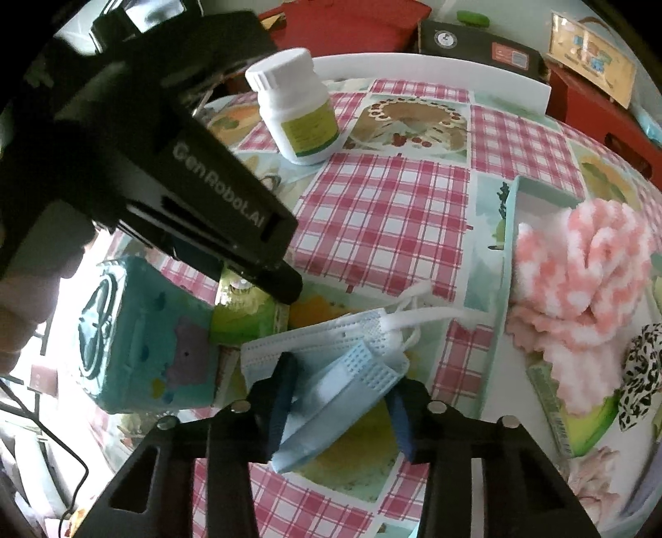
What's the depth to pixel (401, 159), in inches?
Estimated at 7.2 in.
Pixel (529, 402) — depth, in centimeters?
About 9.8 cm.
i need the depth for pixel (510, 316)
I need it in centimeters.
Pixel (510, 316) sits about 11.0 cm away.
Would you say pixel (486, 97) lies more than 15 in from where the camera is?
no
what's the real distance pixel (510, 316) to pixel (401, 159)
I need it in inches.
5.8 in or so.
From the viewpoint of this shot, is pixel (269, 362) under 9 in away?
yes
